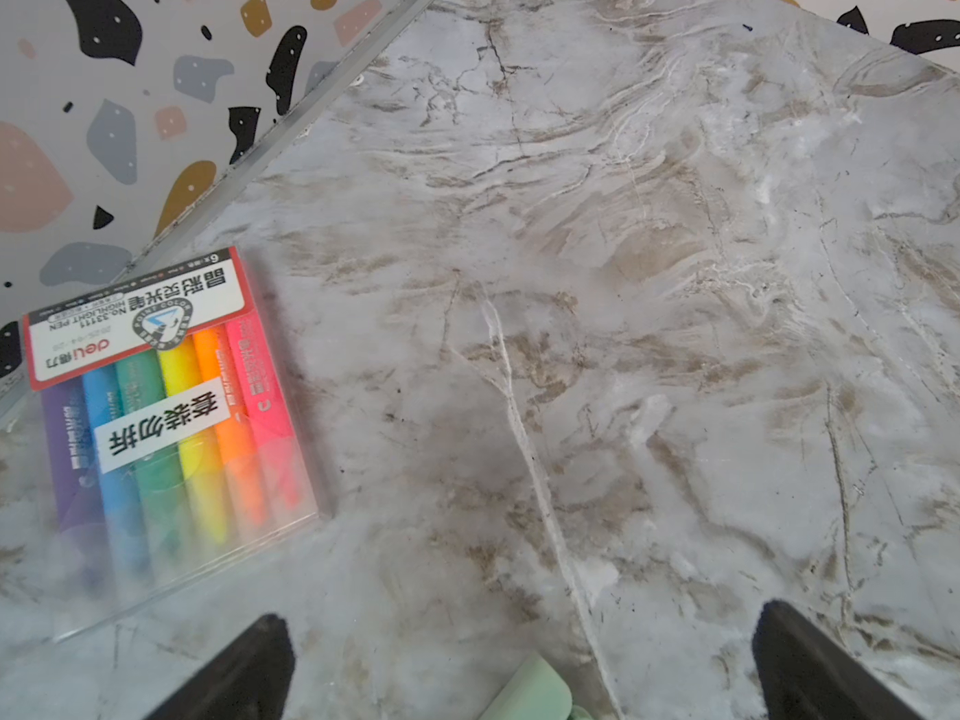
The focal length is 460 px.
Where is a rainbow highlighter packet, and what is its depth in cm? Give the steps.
Position in the image: (176, 483)
Edges: (100, 289), (194, 576)
Size in pixels = sqrt((194 - 100)**2 + (576 - 289)**2) = 302 px
Actual size ~ 13.3 cm
Depth = focal length * actual size / size in pixels = 460 * 13.3 / 302 = 20.3 cm
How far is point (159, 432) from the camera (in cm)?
19.3
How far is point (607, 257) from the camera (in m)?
0.256
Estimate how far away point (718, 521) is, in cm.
20.6
